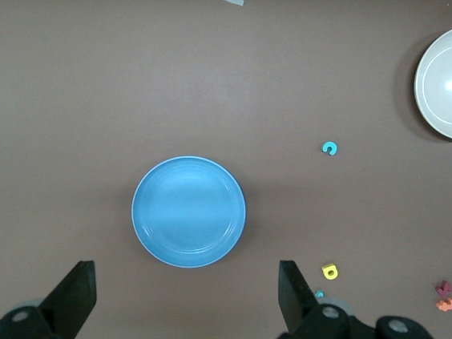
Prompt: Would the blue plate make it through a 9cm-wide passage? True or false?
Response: False.

